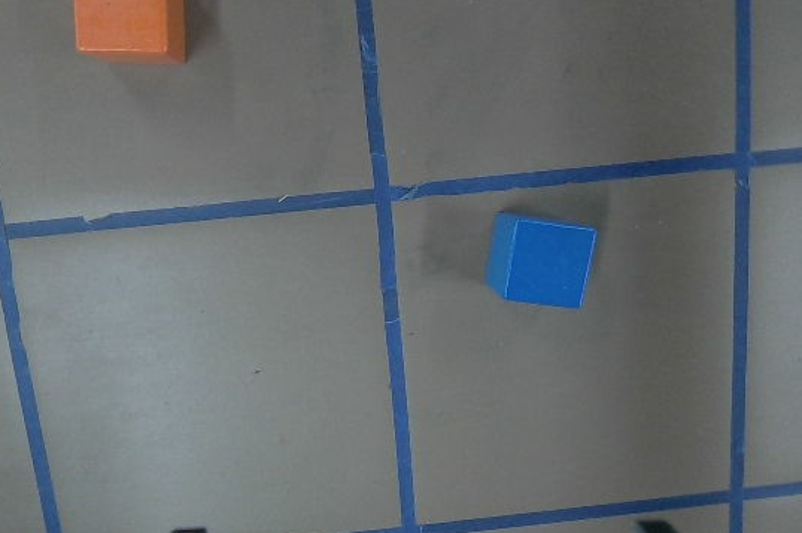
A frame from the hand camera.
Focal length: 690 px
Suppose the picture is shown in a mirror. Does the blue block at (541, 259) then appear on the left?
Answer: yes
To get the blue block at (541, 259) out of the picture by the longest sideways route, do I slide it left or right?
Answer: left
